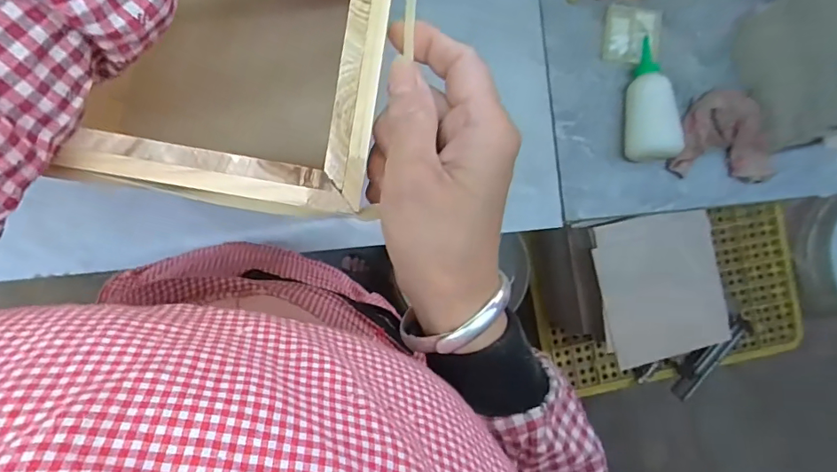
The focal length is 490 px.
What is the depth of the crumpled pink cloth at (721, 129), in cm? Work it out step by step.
Edges: (667, 166), (773, 166)
Actual span ≈ 13.6 cm
Span in pixels = 773 - 667 = 106 px
Depth = focal length · actual span / span in pixels = 490 · 13.6 / 106 = 62.9 cm
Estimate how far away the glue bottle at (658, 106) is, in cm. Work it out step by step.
Edges: (648, 36), (648, 161)
Actual span ≈ 15.5 cm
Span in pixels = 161 - 36 = 125 px
Depth = focal length · actual span / span in pixels = 490 · 15.5 / 125 = 60.8 cm
